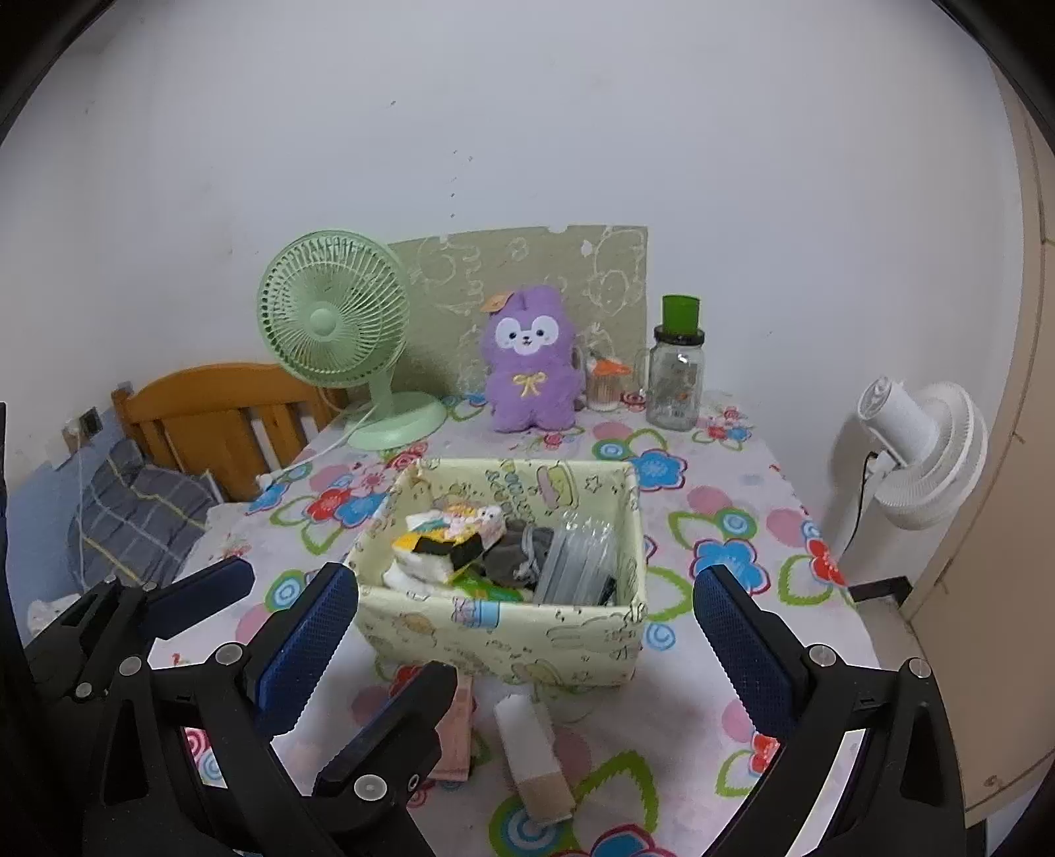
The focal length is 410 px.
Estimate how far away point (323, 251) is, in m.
0.399
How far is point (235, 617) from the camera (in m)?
0.311
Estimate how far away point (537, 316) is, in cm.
57.4
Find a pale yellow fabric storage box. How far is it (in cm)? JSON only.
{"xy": [502, 633], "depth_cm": 22.1}
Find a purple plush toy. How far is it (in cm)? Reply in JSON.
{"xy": [528, 363], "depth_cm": 55.5}
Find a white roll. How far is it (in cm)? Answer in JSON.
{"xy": [531, 759], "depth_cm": 20.2}
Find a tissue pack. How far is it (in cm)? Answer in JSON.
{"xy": [442, 548], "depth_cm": 26.0}
